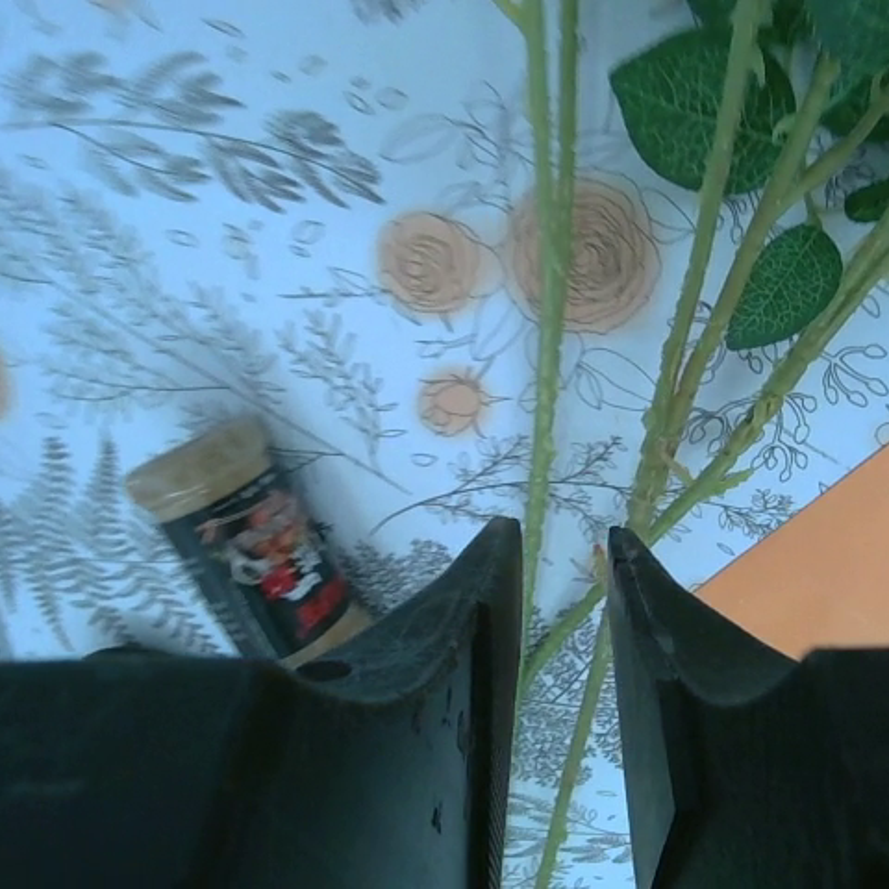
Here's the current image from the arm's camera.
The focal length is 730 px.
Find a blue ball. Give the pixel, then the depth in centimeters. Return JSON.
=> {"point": null, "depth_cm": null}
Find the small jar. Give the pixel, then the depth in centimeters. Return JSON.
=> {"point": [249, 538], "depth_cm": 20}
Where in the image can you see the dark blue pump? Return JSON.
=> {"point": null}
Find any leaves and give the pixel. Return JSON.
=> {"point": [786, 287]}
